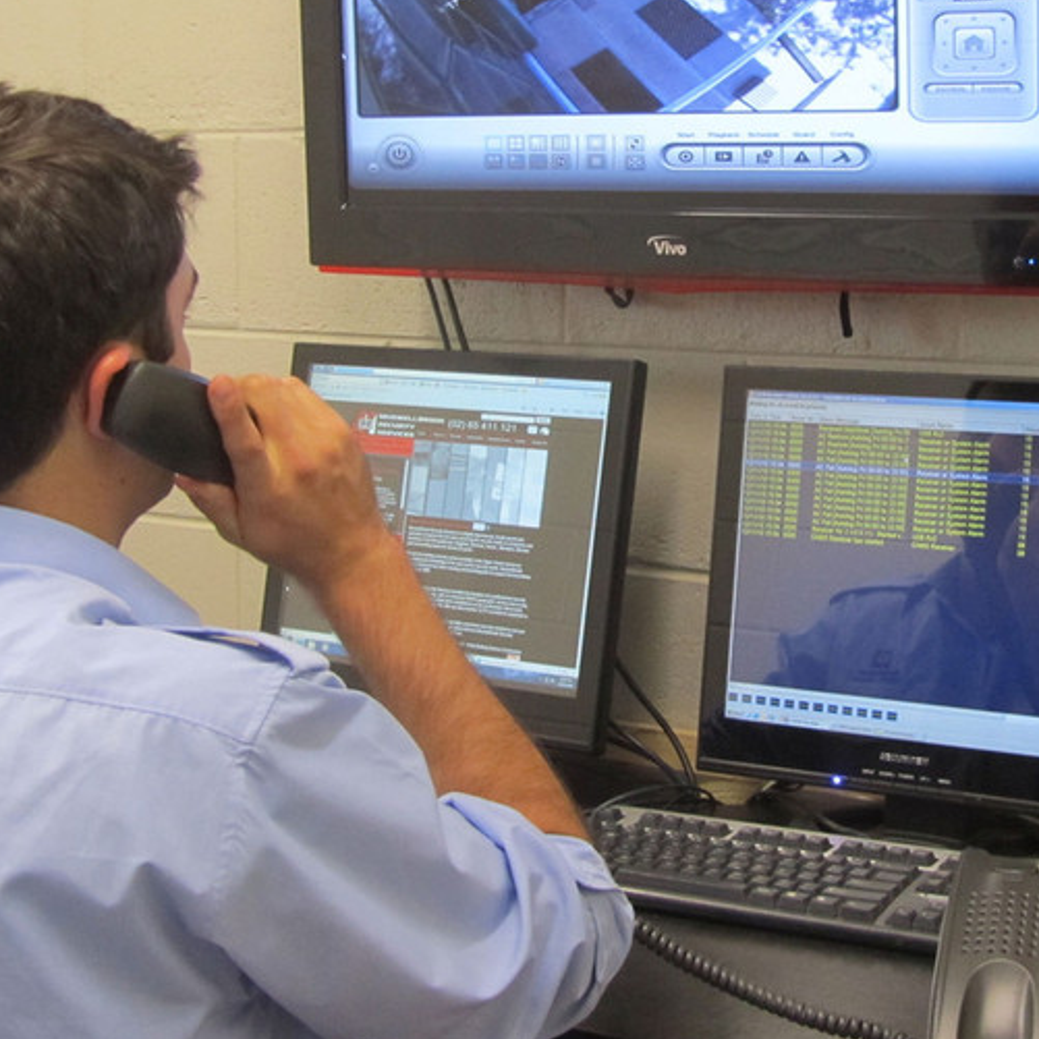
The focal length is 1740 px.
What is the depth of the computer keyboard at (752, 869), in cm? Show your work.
Endpoints: (595, 843), (948, 901)
Real span ≈ 29.1 cm
Span in the image = √((948 − 595)² + (901 − 843)²) = 358 px
Depth = focal length × real span ÷ span in the image = 1740 × 29.1 ÷ 358 = 141.4 cm
